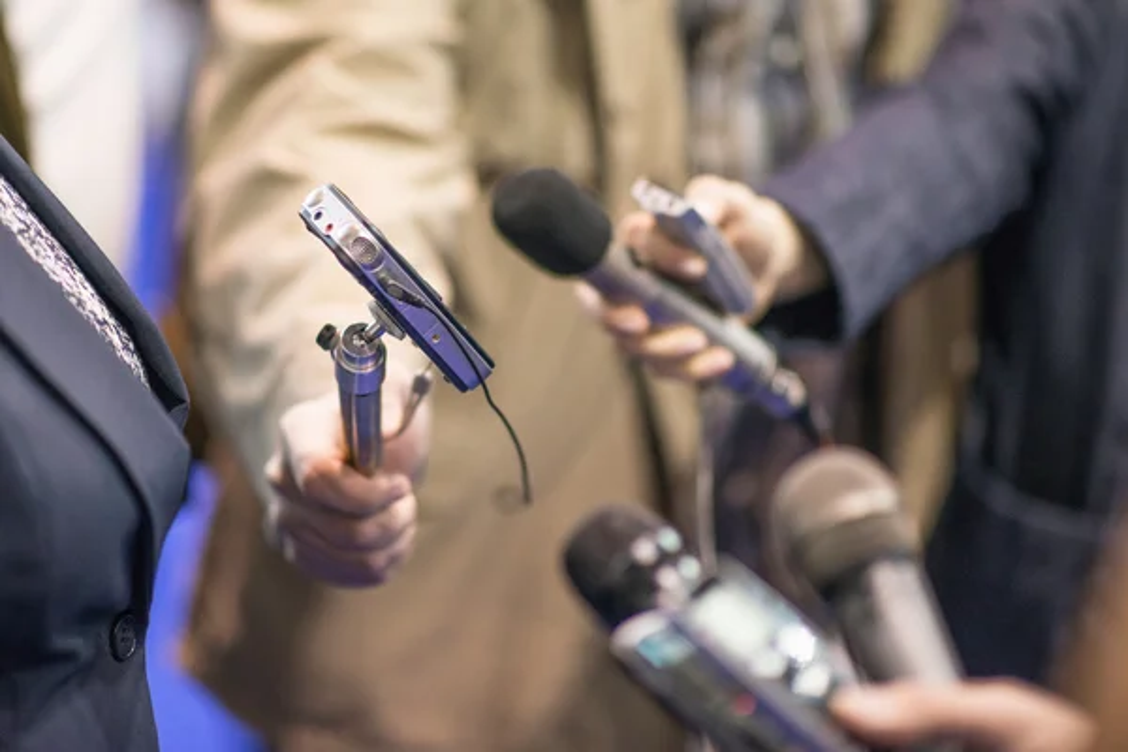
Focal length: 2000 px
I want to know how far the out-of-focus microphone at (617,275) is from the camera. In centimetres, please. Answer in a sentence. The out-of-focus microphone at (617,275) is at a depth of 106.1cm.
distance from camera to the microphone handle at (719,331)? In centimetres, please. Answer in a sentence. Seen from the camera, the microphone handle at (719,331) lies at a depth of 110.8cm.
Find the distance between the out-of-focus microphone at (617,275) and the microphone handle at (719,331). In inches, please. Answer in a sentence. In the real scene, the out-of-focus microphone at (617,275) and the microphone handle at (719,331) are separated by 3.1in, point to point.
